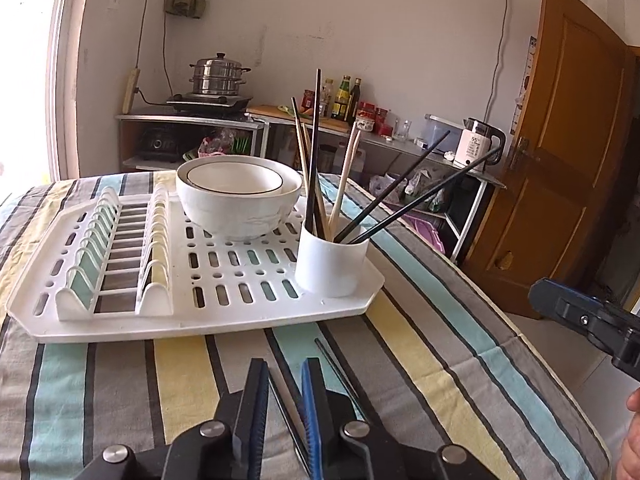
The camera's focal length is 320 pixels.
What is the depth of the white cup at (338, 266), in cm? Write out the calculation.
Actual size ≈ 6.6 cm
Edge pixels: (297, 259), (362, 271)
Size in pixels = sqrt((362 - 297)^2 + (271 - 259)^2) = 66 px
Depth = focal length * actual size / size in pixels = 320 * 6.6 / 66 = 32.0 cm
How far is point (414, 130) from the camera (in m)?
1.464
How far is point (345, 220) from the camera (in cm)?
33.3
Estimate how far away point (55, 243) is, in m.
0.315
